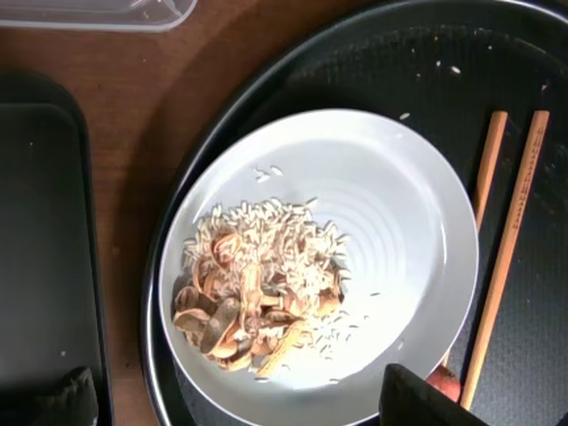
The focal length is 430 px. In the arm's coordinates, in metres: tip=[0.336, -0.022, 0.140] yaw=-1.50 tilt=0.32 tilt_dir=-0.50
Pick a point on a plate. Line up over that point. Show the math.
Plate: at (355, 162)
Going straight down, the gripper lands at: (194, 253)
Gap right in the image ≈ 0.091 m
Gap up in the image ≈ 0.049 m
Image right, in the arm's axes = (cos(yaw), sin(yaw)) = (cos(-1.50), sin(-1.50)) = (0.071, -0.997)
Image up, in the arm's axes = (-sin(yaw), cos(yaw)) = (0.997, 0.071)
Move = gap right × image right + gap up × image up = 0.091 × (0.071, -0.997) + 0.049 × (0.997, 0.071) = (0.055, -0.087) m
Goal = tip + move = (0.336, -0.022) + (0.055, -0.087) = (0.391, -0.109) m
Distance to move = √(0.055² + (-0.087)²) = 0.103 m
Lined up already (within 0.02 m)? 0.103 ≥ 0.02, so no
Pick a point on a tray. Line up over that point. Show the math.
Tray: at (429, 63)
Going straight down, the gripper lands at: (194, 253)
Gap right in the image ≈ 0.135 m
Gap up in the image ≈ 0.104 m
Image right, in the arm's axes = (cos(yaw), sin(yaw)) = (cos(-1.50), sin(-1.50)) = (0.071, -0.997)
Image up, in the arm's axes = (-sin(yaw), cos(yaw)) = (0.997, 0.071)
Move = gap right × image right + gap up × image up = 0.135 × (0.071, -0.997) + 0.104 × (0.997, 0.071) = (0.113, -0.127) m
Goal = tip + move = (0.336, -0.022) + (0.113, -0.127) = (0.449, -0.149) m
Distance to move = √(0.113² + (-0.127)²) = 0.170 m
Lined up already (within 0.02 m)? 0.170 ≥ 0.02, so no
